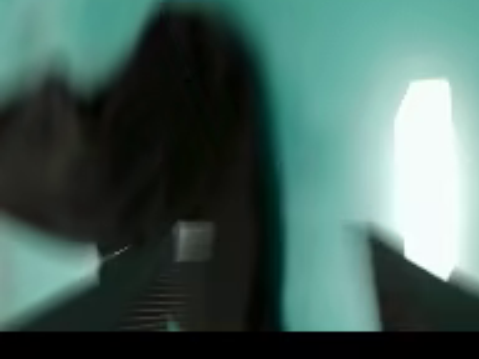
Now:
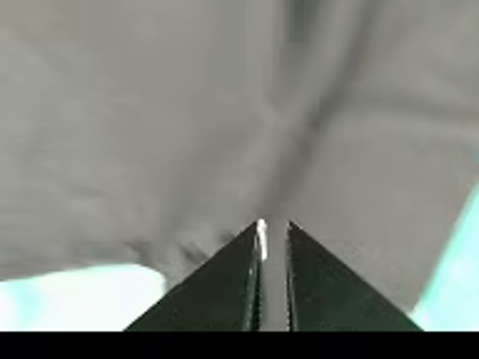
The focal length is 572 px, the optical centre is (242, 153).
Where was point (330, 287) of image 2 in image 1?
on the gripper
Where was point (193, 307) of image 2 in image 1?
on the gripper
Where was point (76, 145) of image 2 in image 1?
[330, 161]
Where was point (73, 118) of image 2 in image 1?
[336, 134]
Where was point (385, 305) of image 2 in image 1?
on the gripper
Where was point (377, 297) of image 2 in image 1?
on the gripper
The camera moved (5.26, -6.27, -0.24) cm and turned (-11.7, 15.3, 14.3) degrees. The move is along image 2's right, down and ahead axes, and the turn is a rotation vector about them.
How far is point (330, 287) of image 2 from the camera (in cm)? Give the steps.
Match in image 1: it moves with the camera, so can't triangulate
Depth: about 12.2 cm
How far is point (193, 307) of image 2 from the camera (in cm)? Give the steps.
Match in image 1: it moves with the camera, so can't triangulate
Depth: about 11.2 cm
